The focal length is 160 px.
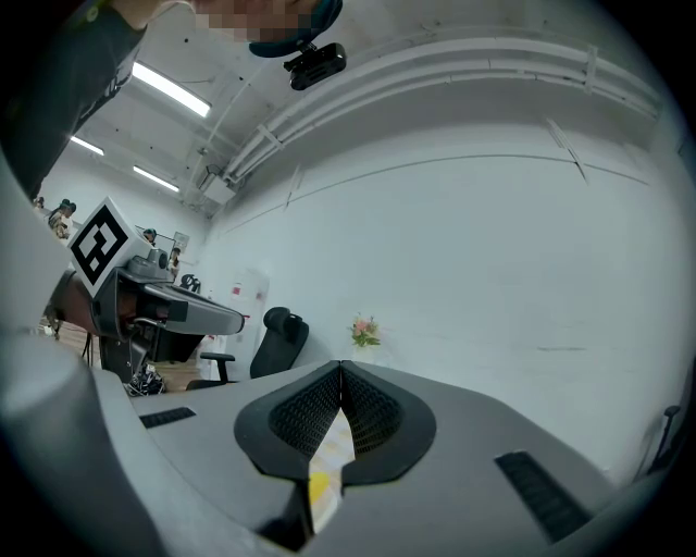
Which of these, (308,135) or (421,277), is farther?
(308,135)

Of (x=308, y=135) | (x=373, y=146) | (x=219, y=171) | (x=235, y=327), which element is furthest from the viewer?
(x=219, y=171)

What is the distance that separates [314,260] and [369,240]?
44.2 cm

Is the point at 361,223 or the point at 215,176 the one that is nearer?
the point at 361,223

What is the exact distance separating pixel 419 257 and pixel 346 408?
0.832m

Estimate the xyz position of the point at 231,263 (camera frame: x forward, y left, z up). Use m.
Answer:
(2.081, 1.703, 0.191)

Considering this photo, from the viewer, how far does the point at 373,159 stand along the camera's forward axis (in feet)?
3.904

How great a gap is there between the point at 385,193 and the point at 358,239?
38.3cm

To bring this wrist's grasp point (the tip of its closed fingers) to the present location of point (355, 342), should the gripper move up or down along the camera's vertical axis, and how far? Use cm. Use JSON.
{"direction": "down", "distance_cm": 25.9}

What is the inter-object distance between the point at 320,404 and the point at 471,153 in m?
1.365

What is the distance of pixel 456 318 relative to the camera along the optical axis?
648mm

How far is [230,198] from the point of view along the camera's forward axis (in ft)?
10.161

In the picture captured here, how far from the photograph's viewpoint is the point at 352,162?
131.5cm

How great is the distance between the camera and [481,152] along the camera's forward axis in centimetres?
72.2

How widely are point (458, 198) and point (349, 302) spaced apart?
868 millimetres

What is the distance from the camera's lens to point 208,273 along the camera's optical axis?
2.671m

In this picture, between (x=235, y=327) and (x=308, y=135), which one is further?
(x=308, y=135)

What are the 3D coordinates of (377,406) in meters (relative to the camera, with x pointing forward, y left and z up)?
(0.068, -0.015, -0.064)

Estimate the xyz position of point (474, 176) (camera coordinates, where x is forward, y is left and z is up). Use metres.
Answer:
(0.728, -0.739, 0.587)

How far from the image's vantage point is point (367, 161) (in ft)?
4.013

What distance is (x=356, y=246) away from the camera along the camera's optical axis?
1.043 metres

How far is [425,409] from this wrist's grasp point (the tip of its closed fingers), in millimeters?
67

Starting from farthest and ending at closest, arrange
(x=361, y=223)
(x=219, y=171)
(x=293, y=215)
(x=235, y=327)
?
(x=219, y=171) → (x=293, y=215) → (x=361, y=223) → (x=235, y=327)

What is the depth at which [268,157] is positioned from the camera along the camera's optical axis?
1837mm

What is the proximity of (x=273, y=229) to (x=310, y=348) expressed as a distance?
1.347 metres

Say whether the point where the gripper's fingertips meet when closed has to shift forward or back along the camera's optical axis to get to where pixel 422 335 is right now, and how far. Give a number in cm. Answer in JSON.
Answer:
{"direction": "forward", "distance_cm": 59.8}

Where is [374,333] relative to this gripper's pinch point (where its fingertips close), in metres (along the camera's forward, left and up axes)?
(0.612, -0.127, -0.205)
